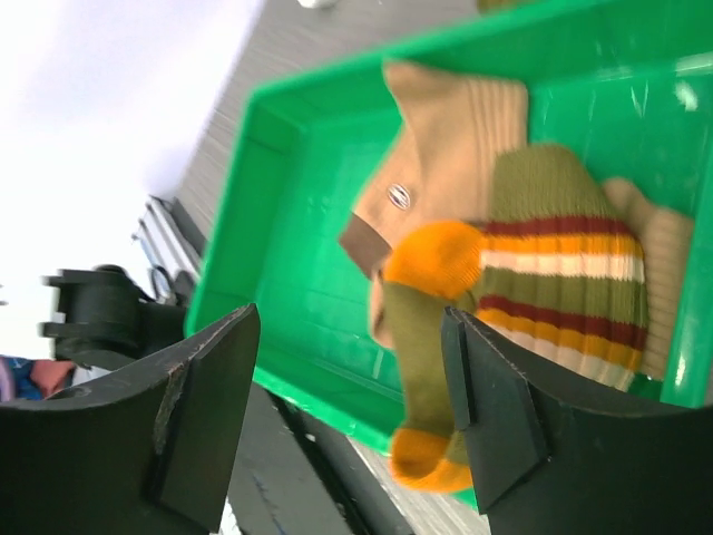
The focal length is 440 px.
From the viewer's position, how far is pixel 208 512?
0.103 m

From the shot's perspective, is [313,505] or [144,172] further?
[144,172]

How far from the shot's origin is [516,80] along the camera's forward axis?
0.272 metres

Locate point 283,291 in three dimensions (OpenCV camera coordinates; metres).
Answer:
(-0.070, 0.023, 0.409)

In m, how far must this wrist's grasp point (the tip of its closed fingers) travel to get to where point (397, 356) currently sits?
0.113

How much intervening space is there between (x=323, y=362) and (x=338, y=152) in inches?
7.39

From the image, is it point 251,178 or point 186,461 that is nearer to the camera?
point 186,461

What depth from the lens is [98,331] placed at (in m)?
0.378

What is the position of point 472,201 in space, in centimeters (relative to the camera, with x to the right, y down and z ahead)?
(7.4, -4.2, 28.2)

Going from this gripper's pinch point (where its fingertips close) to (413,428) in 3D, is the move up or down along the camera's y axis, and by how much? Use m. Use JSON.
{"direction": "down", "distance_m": 0.061}

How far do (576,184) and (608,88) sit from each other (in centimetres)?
7.6

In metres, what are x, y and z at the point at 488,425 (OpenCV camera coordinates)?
(0.031, 0.038, 0.105)

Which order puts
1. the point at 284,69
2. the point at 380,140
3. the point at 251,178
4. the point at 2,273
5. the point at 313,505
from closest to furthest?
the point at 313,505 < the point at 380,140 < the point at 251,178 < the point at 284,69 < the point at 2,273

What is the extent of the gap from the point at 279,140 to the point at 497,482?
38.8 cm

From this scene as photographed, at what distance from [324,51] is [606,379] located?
0.408 metres

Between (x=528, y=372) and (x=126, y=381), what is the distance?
0.078 meters

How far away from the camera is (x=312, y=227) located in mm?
401

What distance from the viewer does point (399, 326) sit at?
0.252m

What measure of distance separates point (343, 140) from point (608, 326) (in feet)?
0.911

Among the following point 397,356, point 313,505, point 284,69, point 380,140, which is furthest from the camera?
point 284,69

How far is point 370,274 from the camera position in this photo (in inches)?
12.51

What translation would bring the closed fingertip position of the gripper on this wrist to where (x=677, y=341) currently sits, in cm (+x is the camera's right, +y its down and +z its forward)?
(11.6, 0.8, 0.3)

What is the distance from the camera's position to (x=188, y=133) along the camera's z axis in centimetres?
67.6

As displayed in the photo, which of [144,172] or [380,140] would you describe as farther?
[144,172]

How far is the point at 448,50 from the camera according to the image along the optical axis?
0.861 feet

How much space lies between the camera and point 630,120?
0.761ft

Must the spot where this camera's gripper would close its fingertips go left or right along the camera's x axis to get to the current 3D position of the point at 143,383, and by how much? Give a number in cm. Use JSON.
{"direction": "left", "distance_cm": 3.6}
